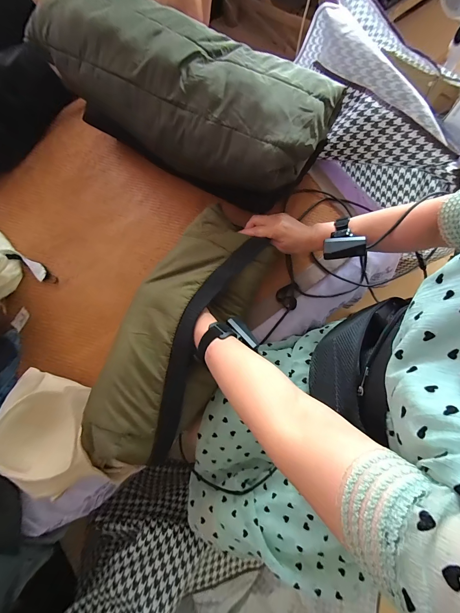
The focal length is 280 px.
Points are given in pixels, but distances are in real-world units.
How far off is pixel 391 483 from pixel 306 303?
15.63 inches

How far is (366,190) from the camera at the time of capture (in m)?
0.670

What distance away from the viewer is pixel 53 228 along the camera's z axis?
25.08 inches

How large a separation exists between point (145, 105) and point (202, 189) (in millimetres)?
199

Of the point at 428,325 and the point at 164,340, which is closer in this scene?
the point at 428,325

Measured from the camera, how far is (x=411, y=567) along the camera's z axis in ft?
0.524

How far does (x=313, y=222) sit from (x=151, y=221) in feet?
1.178

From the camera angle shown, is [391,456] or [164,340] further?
[164,340]

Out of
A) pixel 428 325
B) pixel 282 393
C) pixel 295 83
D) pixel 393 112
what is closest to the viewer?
pixel 428 325

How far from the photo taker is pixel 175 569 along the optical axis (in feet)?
2.228

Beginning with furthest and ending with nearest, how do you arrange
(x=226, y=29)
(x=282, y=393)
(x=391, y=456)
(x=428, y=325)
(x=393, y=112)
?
1. (x=226, y=29)
2. (x=393, y=112)
3. (x=282, y=393)
4. (x=428, y=325)
5. (x=391, y=456)

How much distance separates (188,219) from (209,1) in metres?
0.640

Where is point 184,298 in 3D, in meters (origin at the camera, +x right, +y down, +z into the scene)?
(-0.070, -0.018, 0.458)

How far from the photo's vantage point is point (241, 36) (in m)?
1.196

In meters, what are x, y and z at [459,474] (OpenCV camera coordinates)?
(0.144, 0.103, 0.170)

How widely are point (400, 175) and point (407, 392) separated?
0.583 meters

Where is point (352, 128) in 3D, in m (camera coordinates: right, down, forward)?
(0.257, -0.377, 0.524)

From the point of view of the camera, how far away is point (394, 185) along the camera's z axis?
0.617 m

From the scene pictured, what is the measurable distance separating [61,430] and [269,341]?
15.68 inches

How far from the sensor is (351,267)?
0.560 meters

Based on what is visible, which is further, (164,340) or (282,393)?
(164,340)

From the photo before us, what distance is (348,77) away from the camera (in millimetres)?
523

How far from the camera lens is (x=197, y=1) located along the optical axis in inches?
25.25
